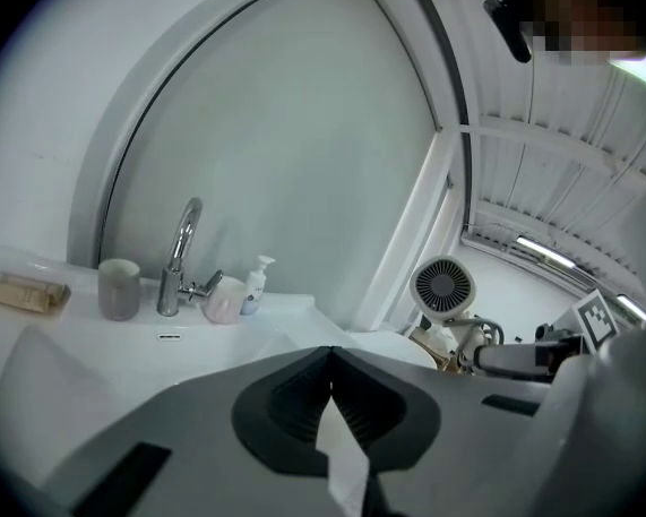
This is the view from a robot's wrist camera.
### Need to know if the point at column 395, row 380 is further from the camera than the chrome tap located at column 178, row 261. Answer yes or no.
No.

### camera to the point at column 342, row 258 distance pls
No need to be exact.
The distance between the lens and the point at column 342, row 258 is 99 cm.

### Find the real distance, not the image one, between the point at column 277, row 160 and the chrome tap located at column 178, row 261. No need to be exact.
The actual distance between the point at column 277, row 160 and the chrome tap located at column 178, row 261 is close to 45 cm.

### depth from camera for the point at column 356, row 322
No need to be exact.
The camera is separated from the point at column 356, row 322 by 141 cm.

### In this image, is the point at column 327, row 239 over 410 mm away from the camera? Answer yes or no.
Yes.

